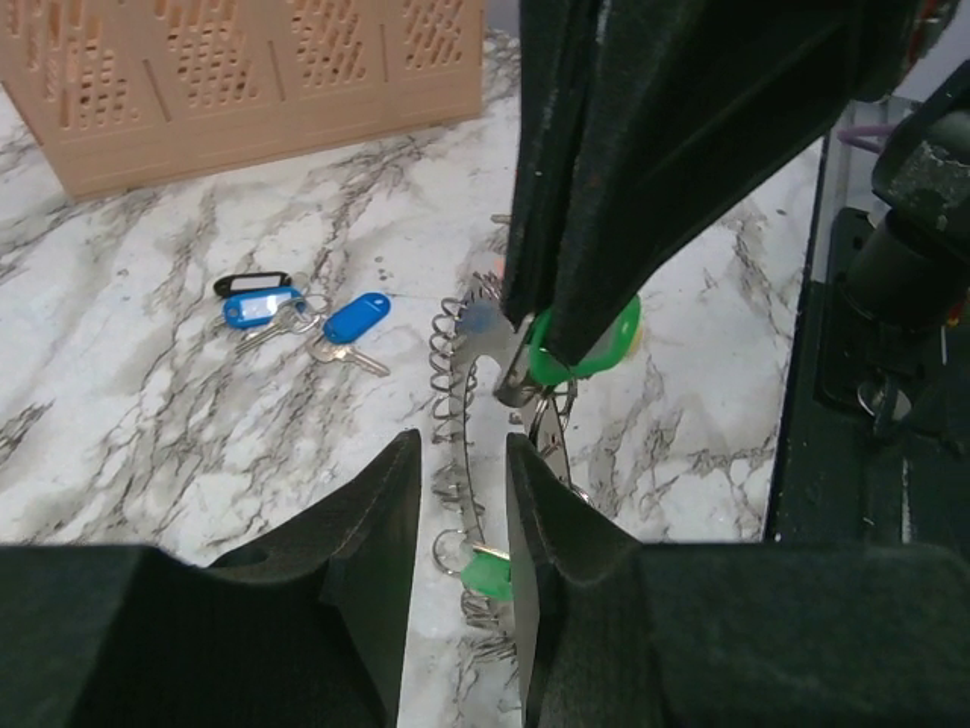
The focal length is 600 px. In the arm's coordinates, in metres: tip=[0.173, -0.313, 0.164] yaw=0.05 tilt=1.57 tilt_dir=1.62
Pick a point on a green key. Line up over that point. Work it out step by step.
Green key: at (540, 357)
Going straight down, the gripper lands at: (460, 628)
Gap right in the image ~ 0.016 m
Gap up in the image ~ 0.004 m
Image right, in the arm's axes = (cos(yaw), sin(yaw)) = (cos(0.05), sin(0.05)) = (0.999, 0.050)
Image up, in the arm's axes = (-sin(yaw), cos(yaw)) = (-0.050, 0.999)
Move = gap right * image right + gap up * image up = 0.016 * (0.999, 0.050) + 0.004 * (-0.050, 0.999) = (0.016, 0.005) m
Target = tip + move = (0.173, -0.313) + (0.016, 0.005) = (0.189, -0.308) m
Distance to move = sqrt(0.016**2 + 0.005**2) = 0.017 m
Lined up to begin with (within 0.02 m)? 0.017 < 0.02, so yes
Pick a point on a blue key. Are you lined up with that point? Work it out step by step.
Blue key: at (344, 326)
Going straight down, the gripper lands at: (460, 628)
Gap right in the image ~ -0.075 m
Gap up in the image ~ 0.171 m
Image right, in the arm's axes = (cos(yaw), sin(yaw)) = (cos(0.05), sin(0.05)) = (0.999, 0.050)
Image up, in the arm's axes = (-sin(yaw), cos(yaw)) = (-0.050, 0.999)
Move = gap right * image right + gap up * image up = -0.075 * (0.999, 0.050) + 0.171 * (-0.050, 0.999) = (-0.083, 0.167) m
Target = tip + move = (0.173, -0.313) + (-0.083, 0.167) = (0.090, -0.146) m
Distance to move = sqrt((-0.083)**2 + 0.167**2) = 0.186 m
Lined up (within 0.02 m)? 0.186 >= 0.02, so no
